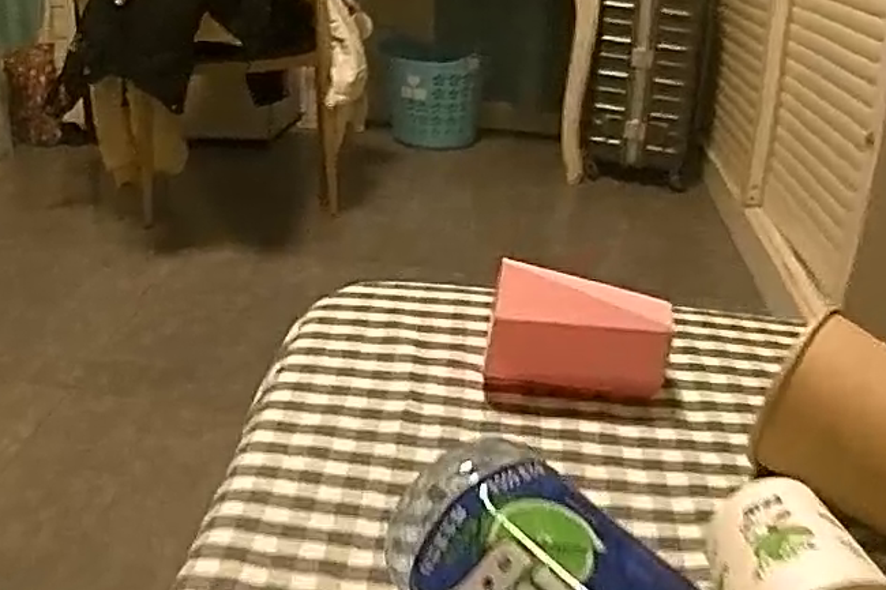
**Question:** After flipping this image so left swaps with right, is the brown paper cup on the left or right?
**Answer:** left

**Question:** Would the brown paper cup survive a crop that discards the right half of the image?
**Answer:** no

